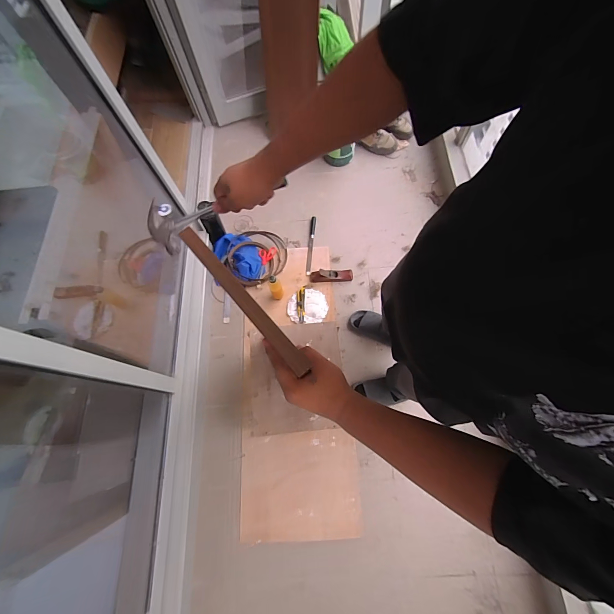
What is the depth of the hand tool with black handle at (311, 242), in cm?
155.3
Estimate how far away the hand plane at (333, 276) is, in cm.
148.9
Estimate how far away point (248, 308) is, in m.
0.42
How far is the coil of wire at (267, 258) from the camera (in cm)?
152.8
